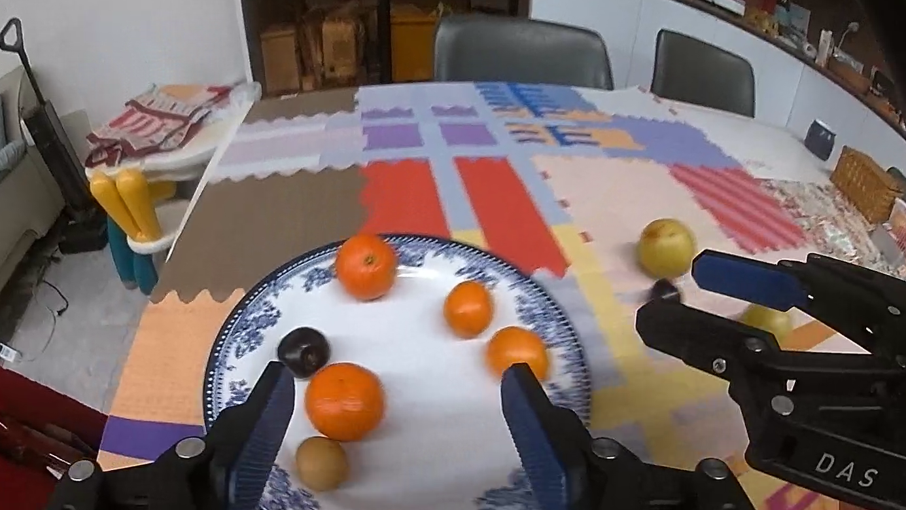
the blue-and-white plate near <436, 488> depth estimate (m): 0.17
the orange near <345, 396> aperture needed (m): 0.04
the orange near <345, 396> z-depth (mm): 177
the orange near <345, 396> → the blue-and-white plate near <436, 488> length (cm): 6
